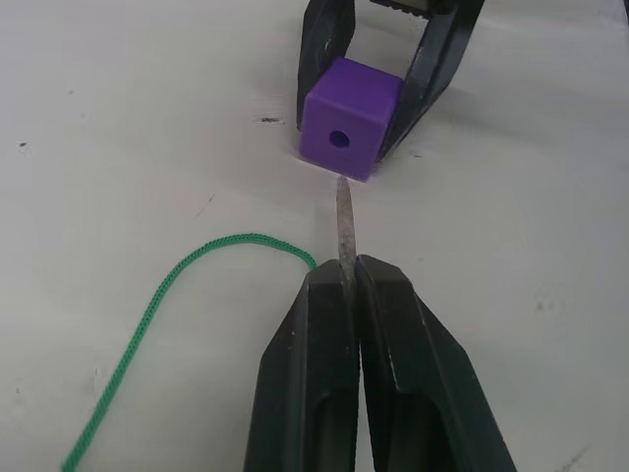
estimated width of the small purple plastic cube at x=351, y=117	1.3 inches.
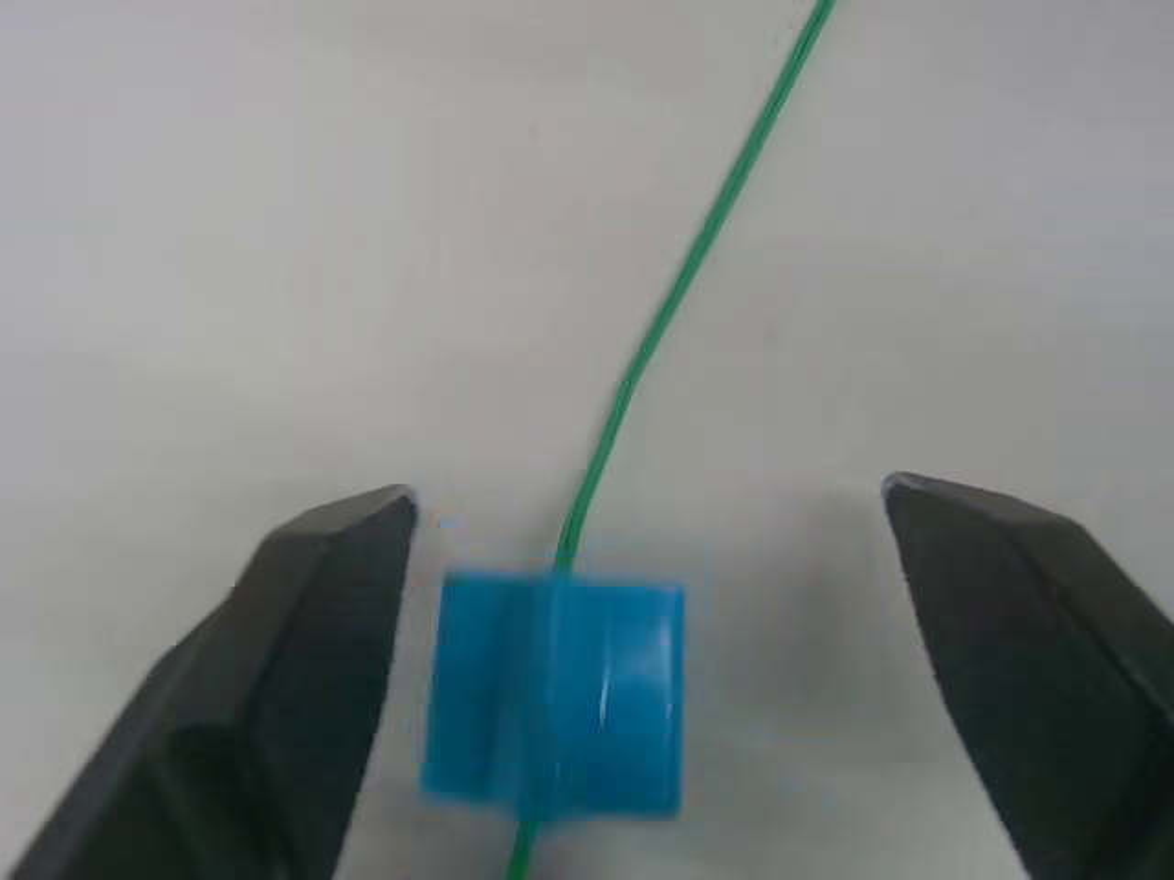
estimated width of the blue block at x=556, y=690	1.3 inches.
